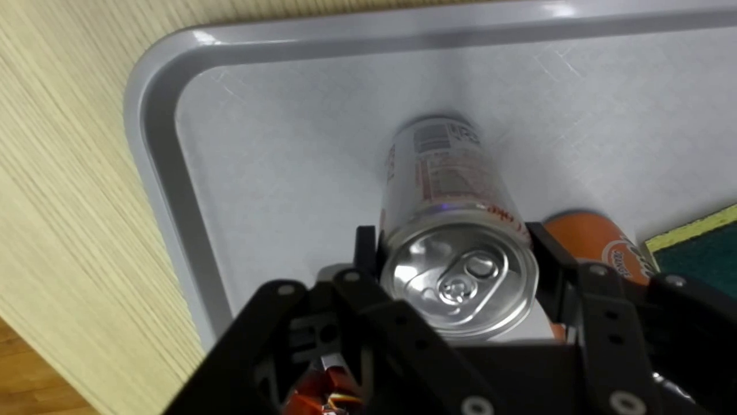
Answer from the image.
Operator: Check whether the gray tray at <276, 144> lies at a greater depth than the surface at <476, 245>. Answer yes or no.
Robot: yes
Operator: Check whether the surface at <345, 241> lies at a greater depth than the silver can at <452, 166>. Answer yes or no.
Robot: yes
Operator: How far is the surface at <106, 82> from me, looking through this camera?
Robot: 226 millimeters
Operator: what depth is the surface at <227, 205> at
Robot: 247 millimeters
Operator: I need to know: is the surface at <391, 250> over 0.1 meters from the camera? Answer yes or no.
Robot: yes
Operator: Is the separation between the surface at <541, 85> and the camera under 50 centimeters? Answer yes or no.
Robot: yes
